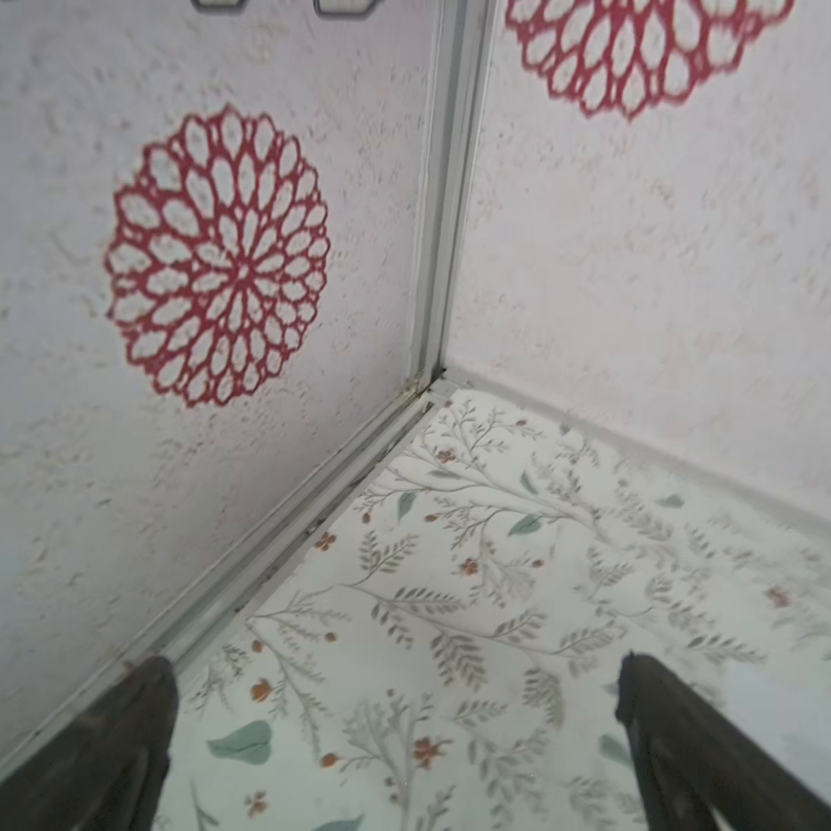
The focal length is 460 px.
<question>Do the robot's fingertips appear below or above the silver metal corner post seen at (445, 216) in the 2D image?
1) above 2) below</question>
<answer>2</answer>
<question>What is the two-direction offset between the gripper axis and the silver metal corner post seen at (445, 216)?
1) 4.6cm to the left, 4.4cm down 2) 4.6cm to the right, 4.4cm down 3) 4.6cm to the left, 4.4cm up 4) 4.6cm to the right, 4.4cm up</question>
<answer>4</answer>
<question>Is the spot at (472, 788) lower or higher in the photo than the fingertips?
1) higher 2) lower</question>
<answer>2</answer>
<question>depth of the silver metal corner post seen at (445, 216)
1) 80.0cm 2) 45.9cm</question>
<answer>2</answer>
